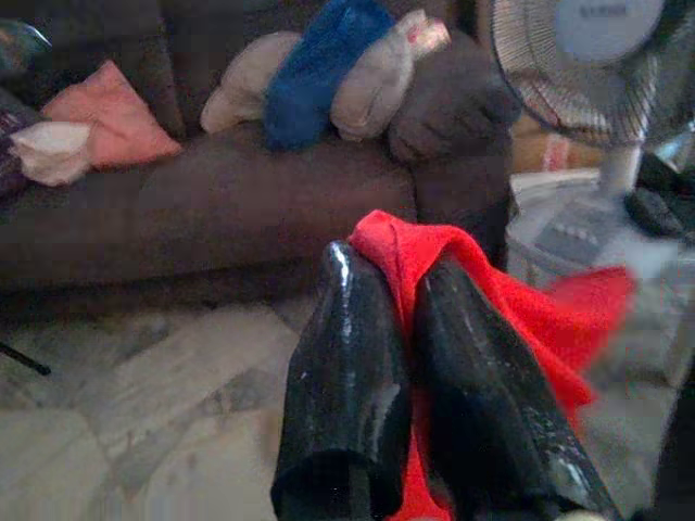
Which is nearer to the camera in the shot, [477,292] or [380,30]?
[477,292]

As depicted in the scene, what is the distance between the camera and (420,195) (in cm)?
96.3

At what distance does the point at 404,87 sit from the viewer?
0.951 metres

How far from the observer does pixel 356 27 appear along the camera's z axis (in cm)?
91.6

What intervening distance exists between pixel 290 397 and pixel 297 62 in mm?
1017

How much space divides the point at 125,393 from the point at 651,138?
120.2 centimetres

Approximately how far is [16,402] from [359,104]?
1156 mm

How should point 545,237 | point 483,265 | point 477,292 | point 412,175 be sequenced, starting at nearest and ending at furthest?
1. point 477,292
2. point 483,265
3. point 545,237
4. point 412,175

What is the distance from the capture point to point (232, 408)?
1019 millimetres

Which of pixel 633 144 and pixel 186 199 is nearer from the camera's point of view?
pixel 633 144

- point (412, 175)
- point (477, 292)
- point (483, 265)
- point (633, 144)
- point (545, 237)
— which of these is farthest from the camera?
point (412, 175)

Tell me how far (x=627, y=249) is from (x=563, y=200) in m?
0.157

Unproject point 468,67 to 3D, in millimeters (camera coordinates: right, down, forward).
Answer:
(251, -391, 916)

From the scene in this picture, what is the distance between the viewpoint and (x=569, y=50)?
490 millimetres

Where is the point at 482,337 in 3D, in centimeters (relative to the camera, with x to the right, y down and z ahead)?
(1.9, 1.1, 6.1)

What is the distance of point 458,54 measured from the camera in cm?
99.9

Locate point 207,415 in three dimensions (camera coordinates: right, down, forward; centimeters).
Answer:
(-32.6, 37.1, 101.8)

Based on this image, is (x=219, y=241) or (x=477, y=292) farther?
(x=219, y=241)

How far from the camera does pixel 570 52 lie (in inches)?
19.30

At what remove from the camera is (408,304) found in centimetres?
7.0

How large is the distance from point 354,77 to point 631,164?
1.826 feet

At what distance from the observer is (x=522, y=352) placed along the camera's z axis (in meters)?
0.062

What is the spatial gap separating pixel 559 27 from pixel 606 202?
35.9 centimetres
